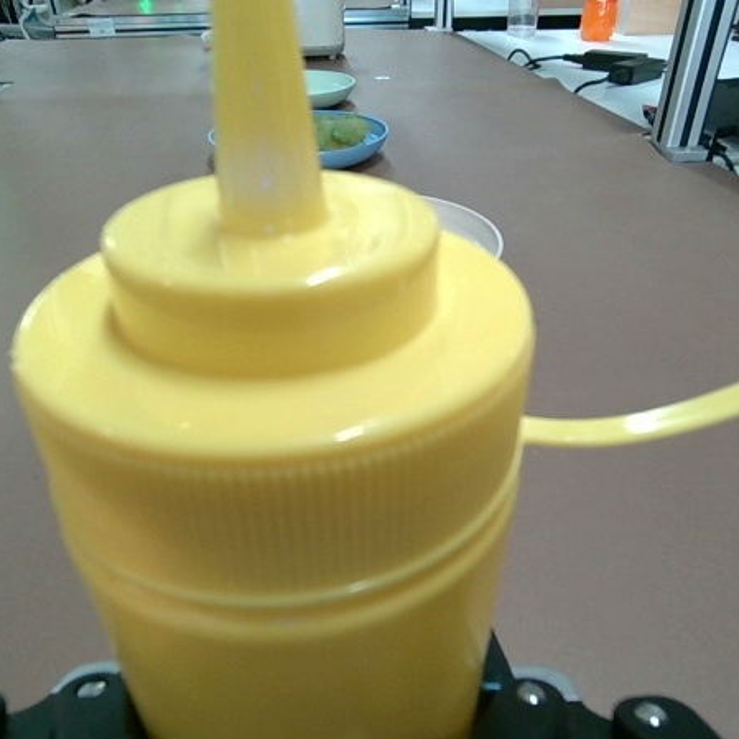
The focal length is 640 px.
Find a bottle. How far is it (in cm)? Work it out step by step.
Location: (267, 387)
Endpoints: (13, 369), (519, 426)
Span in pixels = √((519 - 13)² + (426 - 369)²) = 509 px
Physical span ≈ 6.0 cm
Depth = focal length · physical span / span in pixels = 640 · 6.0 / 509 = 7.5 cm
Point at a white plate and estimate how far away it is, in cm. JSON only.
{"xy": [461, 221], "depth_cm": 50.4}
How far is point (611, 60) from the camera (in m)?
1.173
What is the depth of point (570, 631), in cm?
22.1
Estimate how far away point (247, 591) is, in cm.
7.5
